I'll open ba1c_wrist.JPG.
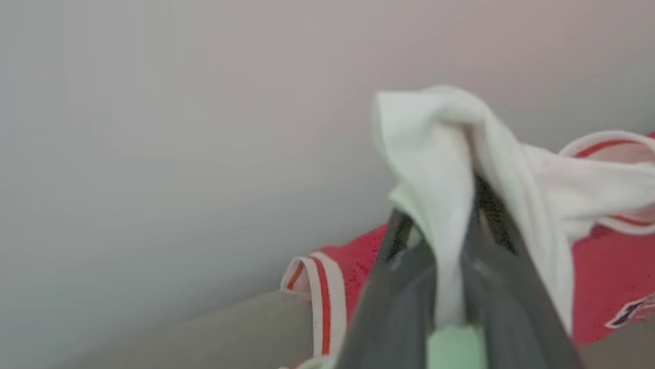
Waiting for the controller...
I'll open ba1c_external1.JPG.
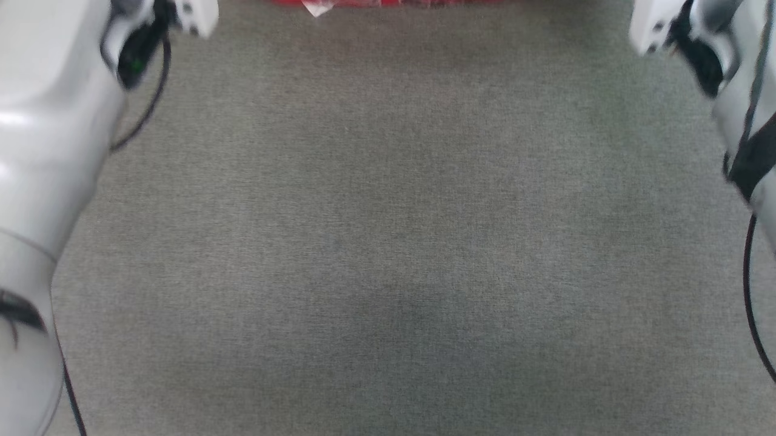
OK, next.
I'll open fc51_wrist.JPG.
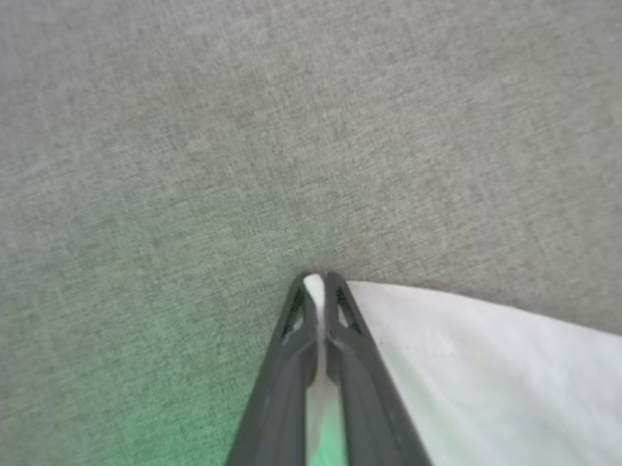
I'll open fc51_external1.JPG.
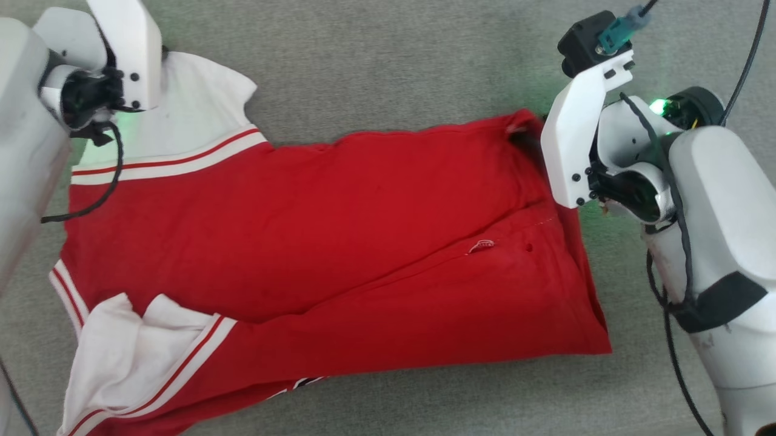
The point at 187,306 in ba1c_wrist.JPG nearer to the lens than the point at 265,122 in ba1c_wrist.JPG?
No

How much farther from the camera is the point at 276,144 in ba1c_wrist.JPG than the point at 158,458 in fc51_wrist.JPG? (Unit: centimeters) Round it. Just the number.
28

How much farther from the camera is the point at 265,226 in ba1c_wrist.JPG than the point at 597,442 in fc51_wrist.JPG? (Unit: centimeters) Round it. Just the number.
36

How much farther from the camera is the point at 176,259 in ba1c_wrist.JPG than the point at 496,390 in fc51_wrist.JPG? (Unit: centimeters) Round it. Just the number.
38

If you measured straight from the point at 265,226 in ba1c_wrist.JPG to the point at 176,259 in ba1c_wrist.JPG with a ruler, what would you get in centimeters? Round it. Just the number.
8

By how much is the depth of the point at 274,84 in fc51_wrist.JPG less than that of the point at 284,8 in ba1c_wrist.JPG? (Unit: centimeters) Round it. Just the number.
19

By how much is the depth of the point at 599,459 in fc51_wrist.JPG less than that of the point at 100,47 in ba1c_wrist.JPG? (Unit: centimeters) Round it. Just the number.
23

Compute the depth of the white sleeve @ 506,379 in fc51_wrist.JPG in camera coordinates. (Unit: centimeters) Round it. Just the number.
10

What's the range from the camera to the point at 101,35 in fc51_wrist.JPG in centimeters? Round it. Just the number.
13

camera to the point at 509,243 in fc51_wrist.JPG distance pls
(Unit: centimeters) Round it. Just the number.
11

